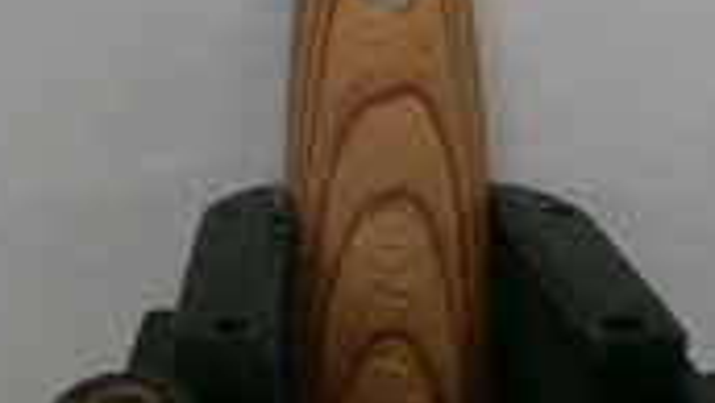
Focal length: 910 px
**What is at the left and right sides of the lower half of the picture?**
The gripper's dark jaws

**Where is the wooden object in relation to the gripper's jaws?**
The wooden object is between the two dark gripper jaws.

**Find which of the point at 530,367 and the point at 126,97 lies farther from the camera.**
the point at 126,97

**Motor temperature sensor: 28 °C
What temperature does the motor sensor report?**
28 °C

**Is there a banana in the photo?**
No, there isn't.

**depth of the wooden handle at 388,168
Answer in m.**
0.088 meters

